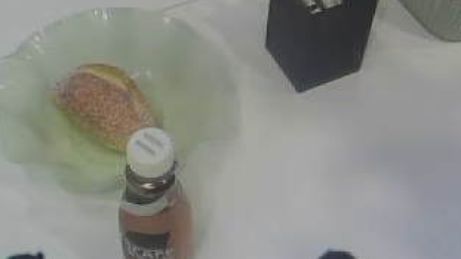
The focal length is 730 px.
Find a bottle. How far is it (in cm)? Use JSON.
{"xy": [154, 204], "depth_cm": 51.3}
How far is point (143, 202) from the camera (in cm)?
51.1
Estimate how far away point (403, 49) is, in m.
0.749
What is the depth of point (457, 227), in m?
0.622
